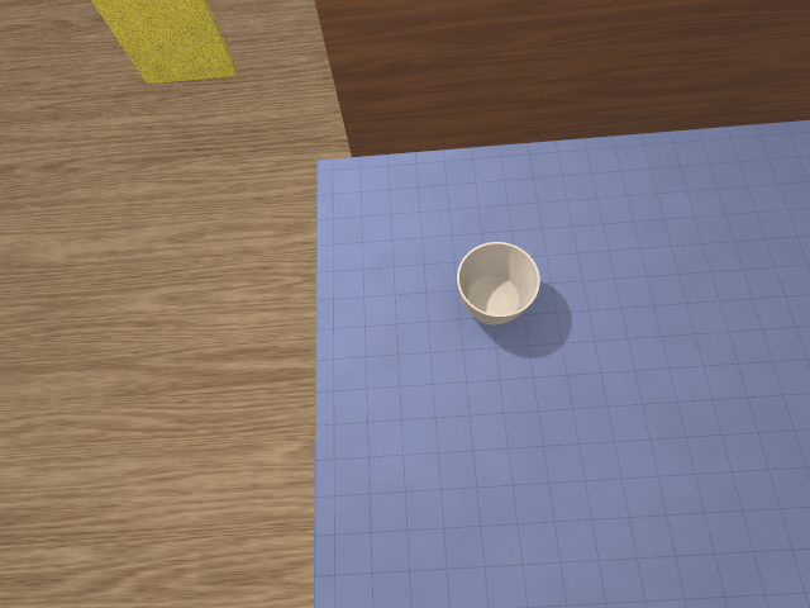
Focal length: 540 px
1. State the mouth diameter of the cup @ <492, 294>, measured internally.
About 8 cm
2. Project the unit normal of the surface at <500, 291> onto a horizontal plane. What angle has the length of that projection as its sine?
About 0 degrees
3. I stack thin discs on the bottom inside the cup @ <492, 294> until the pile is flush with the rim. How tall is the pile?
About 5 cm
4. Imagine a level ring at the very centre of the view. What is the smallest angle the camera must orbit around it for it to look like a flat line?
About 68 degrees
